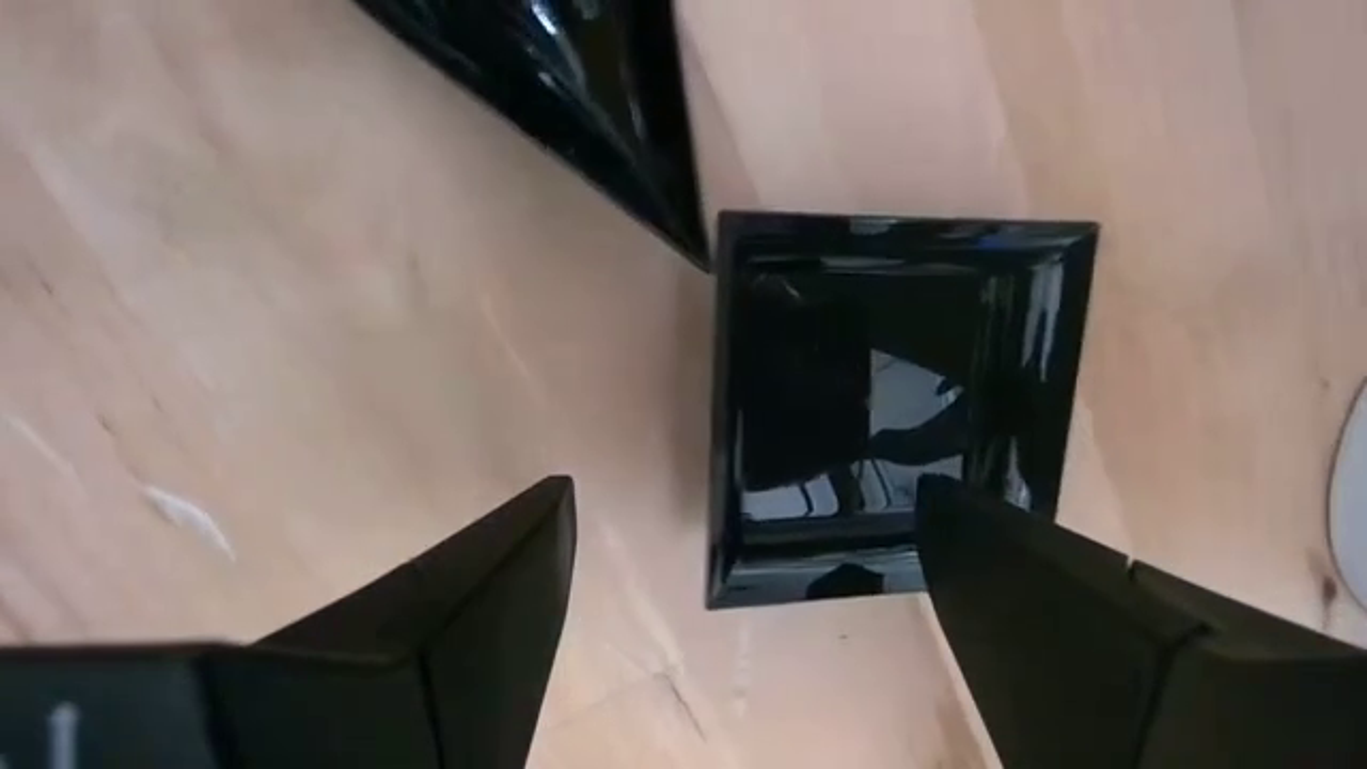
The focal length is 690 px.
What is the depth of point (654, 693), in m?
0.132
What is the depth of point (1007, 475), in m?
0.125
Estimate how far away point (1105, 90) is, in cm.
12.2
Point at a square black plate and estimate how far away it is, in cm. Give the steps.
Location: (900, 321)
Opposite edges: (896, 589), (908, 218)
Size in the image = √((908 − 896)² + (589 − 218)²) = 371 px
Actual size ≈ 6.6 cm
Depth = focal length × actual size ÷ size in the image = 690 × 6.6 ÷ 371 = 12.3 cm
